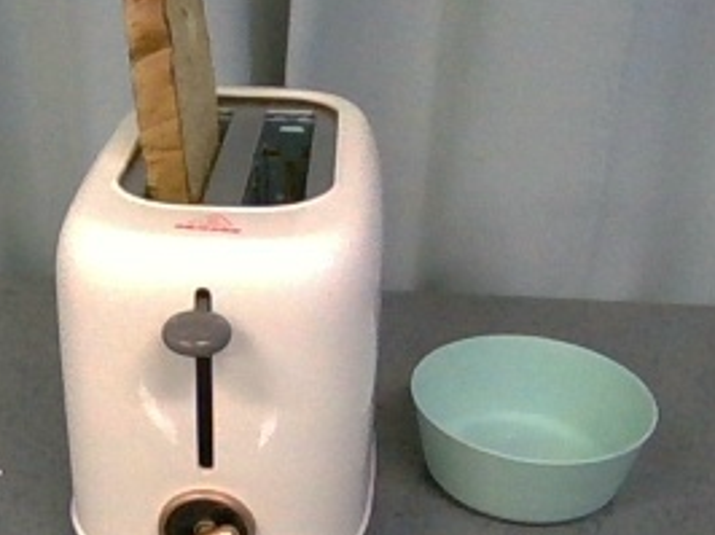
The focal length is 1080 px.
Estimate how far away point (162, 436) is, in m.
0.415
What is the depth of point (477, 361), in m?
0.583
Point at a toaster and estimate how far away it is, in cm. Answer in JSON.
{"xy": [216, 315], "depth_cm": 37.6}
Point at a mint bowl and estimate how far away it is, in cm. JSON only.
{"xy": [533, 423], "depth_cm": 58.4}
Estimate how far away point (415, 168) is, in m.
0.692
